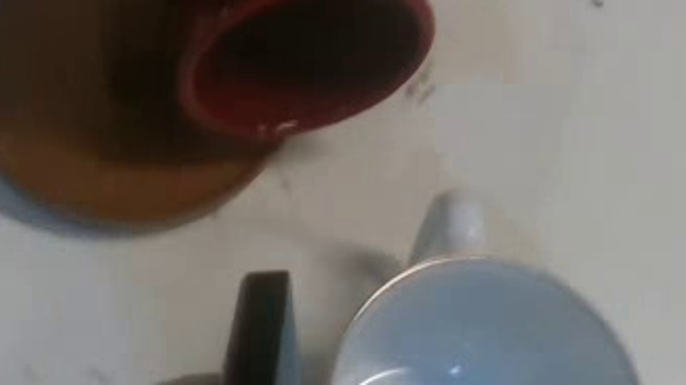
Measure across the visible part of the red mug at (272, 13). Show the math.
Real size ~ 9.2 cm
Edge pixels: (182, 4), (431, 31)
Size in the image = sqrt((431 - 182)**2 + (31 - 4)**2) = 250 px
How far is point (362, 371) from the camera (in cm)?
49.7
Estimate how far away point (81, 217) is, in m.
0.510
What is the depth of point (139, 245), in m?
0.518
